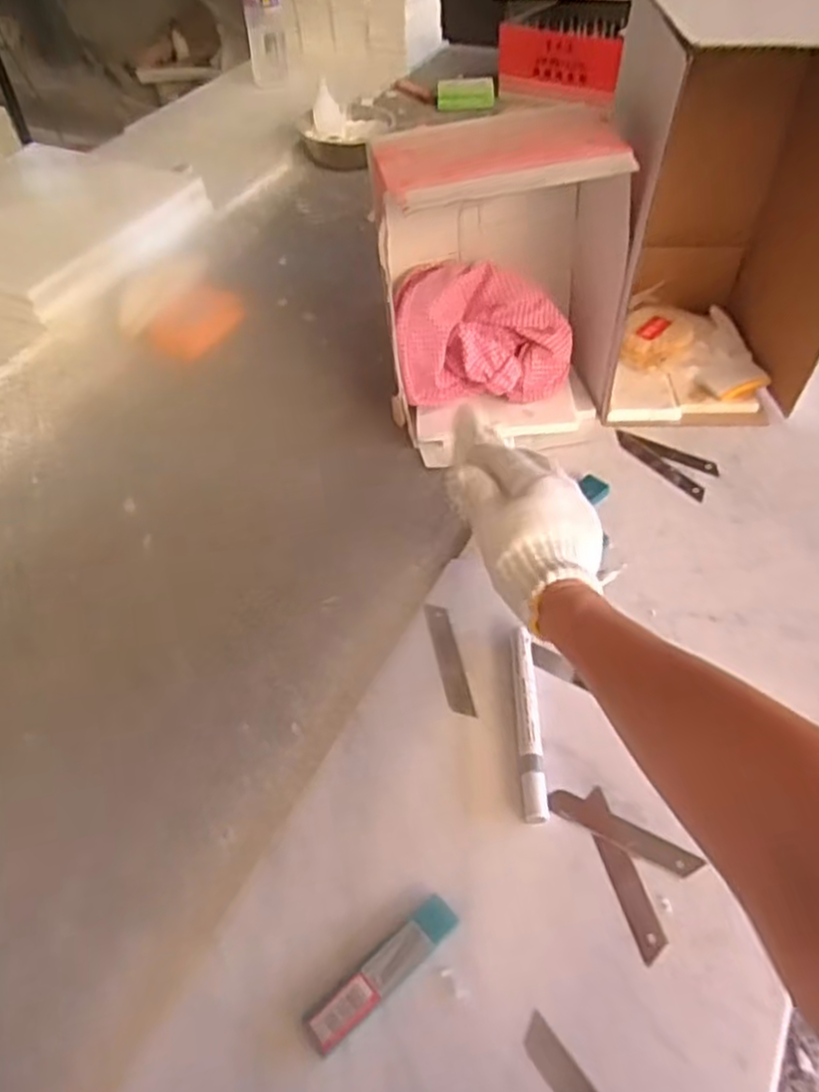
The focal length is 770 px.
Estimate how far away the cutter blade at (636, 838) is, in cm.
47.9
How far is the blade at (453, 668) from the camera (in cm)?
56.7
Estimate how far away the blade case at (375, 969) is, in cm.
42.6
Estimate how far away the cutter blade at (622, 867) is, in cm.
46.5
